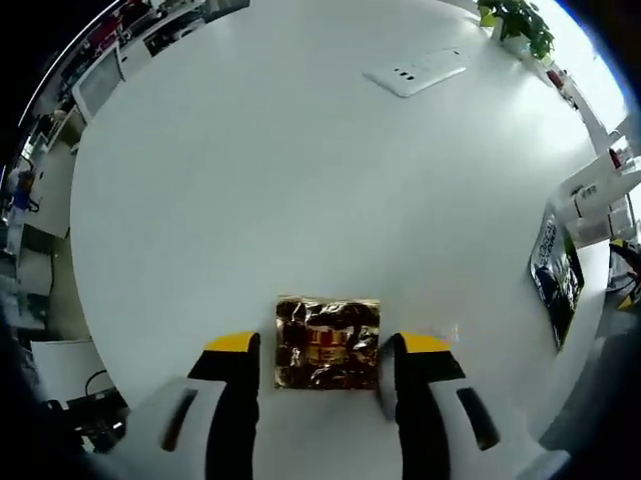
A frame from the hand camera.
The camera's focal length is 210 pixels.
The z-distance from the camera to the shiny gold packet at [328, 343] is 0.116 meters.
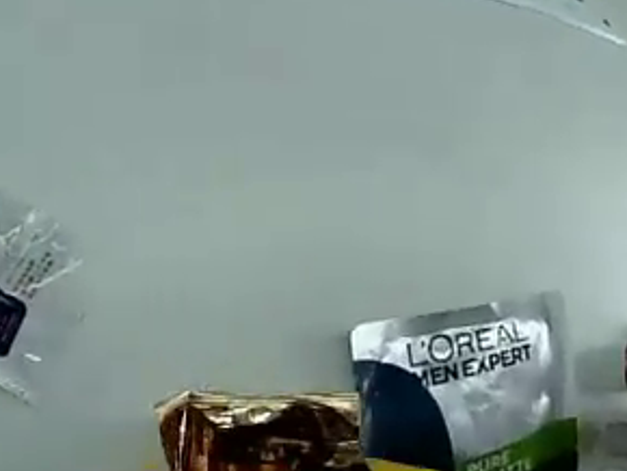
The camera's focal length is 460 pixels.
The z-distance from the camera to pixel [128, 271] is 0.155 meters.
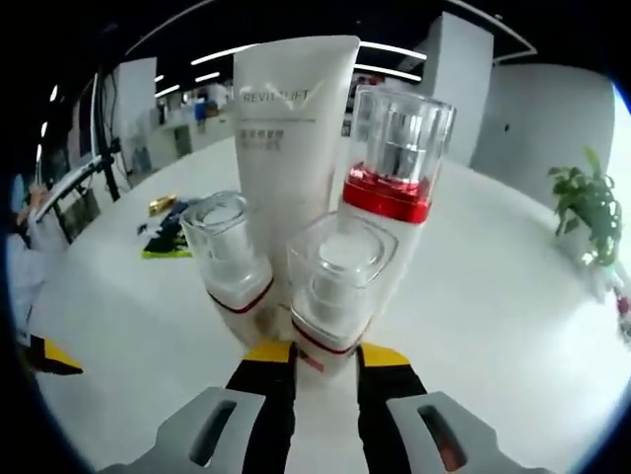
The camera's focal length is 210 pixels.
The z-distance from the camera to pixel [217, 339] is 0.142 meters.
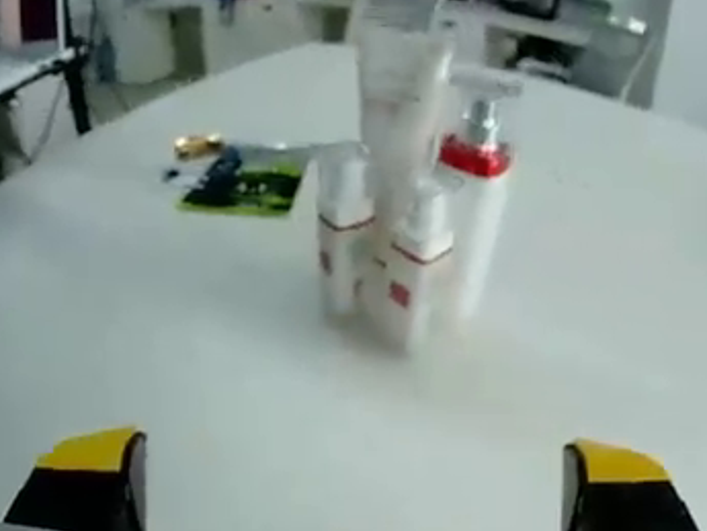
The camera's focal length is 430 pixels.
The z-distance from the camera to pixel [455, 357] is 0.278 meters.
